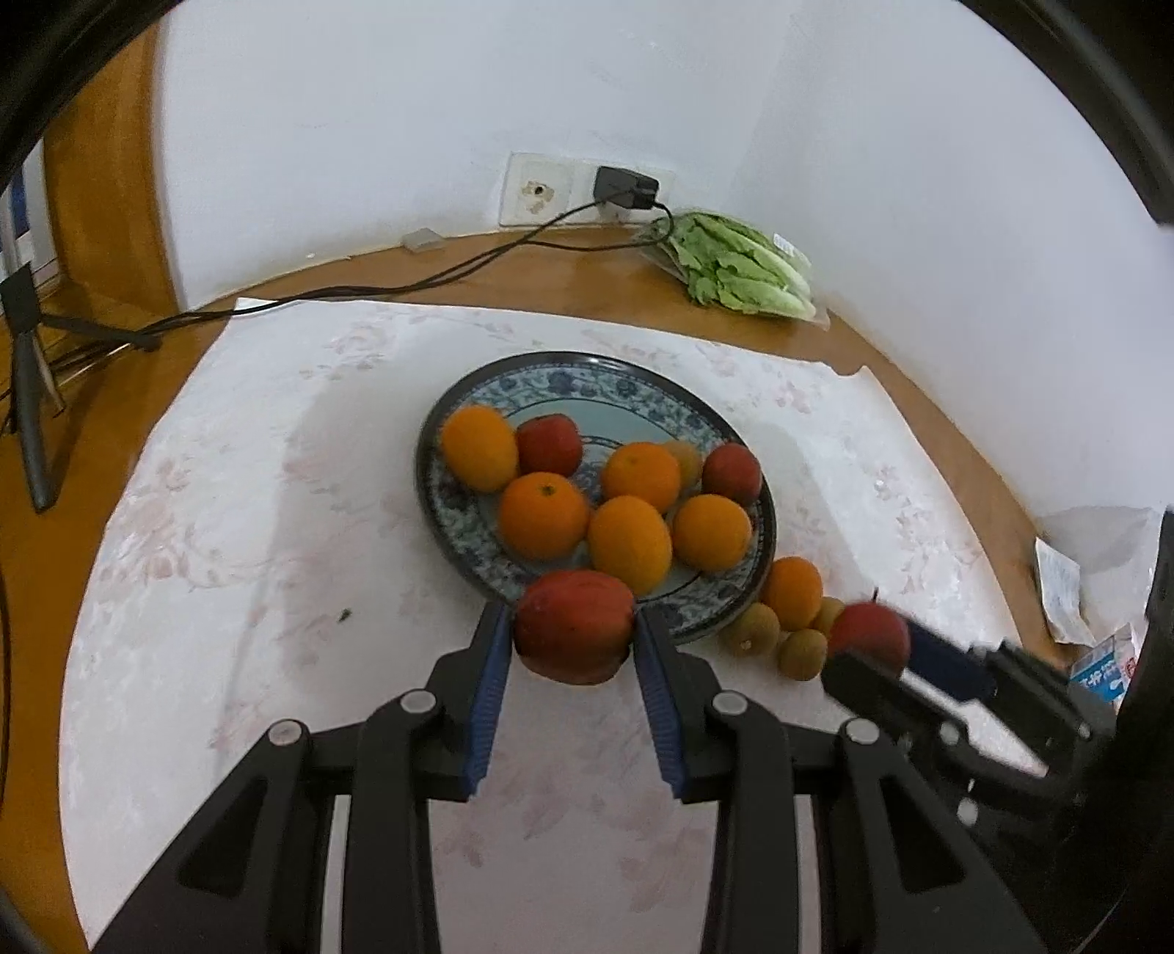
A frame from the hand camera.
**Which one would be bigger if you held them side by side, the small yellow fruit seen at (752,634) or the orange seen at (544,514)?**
the orange

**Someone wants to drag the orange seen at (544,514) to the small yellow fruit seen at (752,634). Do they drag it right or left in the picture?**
right

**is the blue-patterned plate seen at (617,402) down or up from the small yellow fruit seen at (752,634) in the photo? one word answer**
up

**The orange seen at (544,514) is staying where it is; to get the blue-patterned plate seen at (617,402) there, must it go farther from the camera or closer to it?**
closer

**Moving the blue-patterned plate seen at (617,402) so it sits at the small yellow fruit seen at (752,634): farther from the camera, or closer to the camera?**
closer

